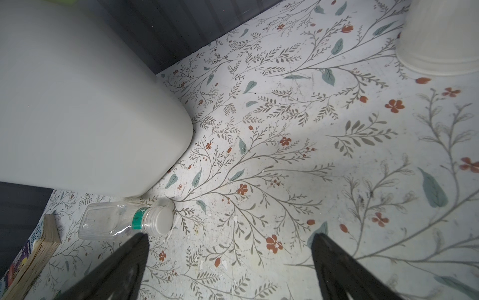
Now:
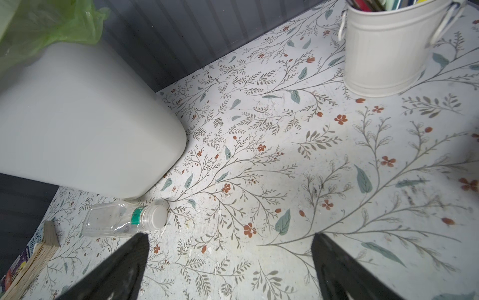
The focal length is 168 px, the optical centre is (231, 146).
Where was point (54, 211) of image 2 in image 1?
[54, 204]
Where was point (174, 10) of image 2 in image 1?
out of view
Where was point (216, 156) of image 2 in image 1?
[229, 150]
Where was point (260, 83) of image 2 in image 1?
[280, 61]
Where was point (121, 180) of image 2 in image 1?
[118, 179]
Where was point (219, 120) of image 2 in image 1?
[230, 106]
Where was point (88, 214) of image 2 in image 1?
[85, 214]
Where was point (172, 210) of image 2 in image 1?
[178, 212]
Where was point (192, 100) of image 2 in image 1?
[198, 82]
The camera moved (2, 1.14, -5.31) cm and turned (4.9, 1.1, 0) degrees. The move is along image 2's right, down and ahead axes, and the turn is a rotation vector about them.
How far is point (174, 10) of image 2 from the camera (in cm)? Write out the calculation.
Match in image 1: out of view, so can't triangulate
Depth by eye ≈ 44.2 cm
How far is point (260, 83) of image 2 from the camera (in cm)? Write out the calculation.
Match in image 1: (280, 61)
Lens distortion: small, but non-square pixels can throw off triangulation
Depth by eye ≈ 37.7 cm
